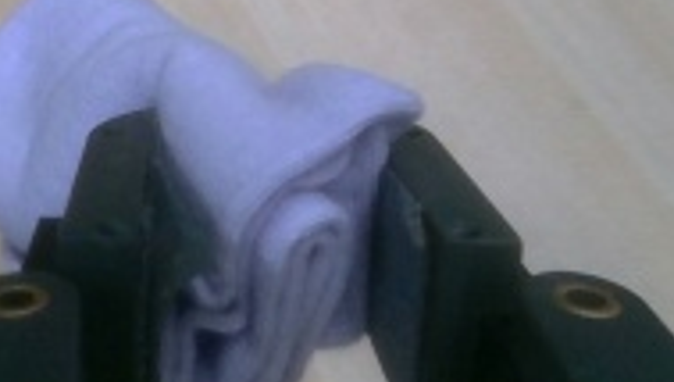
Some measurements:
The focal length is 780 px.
point (183, 208) distance to camera = 9.0 cm
the sock seen at (230, 212) depth (from camera) = 8.5 cm
d(point (586, 37), the sock seen at (230, 212)) = 13.1 cm
estimated depth of point (361, 244) = 9.5 cm
point (183, 208) → point (661, 23) length = 14.3 cm
